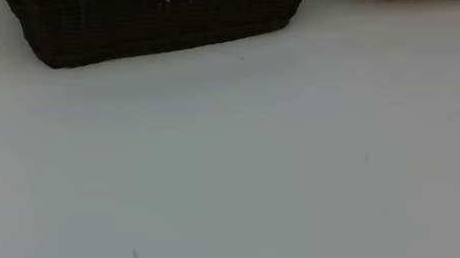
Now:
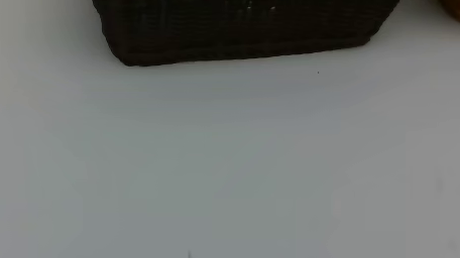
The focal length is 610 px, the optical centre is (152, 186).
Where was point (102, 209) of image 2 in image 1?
[42, 215]
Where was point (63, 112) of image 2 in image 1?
out of view
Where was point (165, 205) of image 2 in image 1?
[106, 204]
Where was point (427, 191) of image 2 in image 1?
[357, 164]
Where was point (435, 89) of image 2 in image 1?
[355, 64]
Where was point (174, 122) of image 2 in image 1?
[106, 121]
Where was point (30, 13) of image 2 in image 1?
out of view
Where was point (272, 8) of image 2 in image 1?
out of view
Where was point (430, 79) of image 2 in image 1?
[350, 55]
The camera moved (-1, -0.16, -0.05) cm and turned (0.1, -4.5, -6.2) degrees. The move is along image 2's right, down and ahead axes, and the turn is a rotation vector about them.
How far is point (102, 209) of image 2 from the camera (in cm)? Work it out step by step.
Same point in image 1: (42, 215)
Lens distortion: small
Without the rotation = (42, 215) rotated by (-0.1, 4.5, 6.2) degrees = (88, 206)
Parallax in x = 88 − 102 = -14 px
Pixels from centre = 88 − 152 = -64 px
Depth = (focal length × move right − pixels from centre × move ahead) / parallax = (610 × (-1) − (-64) × (-0.05)) / (-14) = (-610 − 3.2) / (-14) = -613.2 / (-14) = 43.8 cm
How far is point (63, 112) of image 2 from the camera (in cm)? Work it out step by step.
Same point in image 1: out of view, so can't triangulate
Depth by eye ≈ 49.7 cm
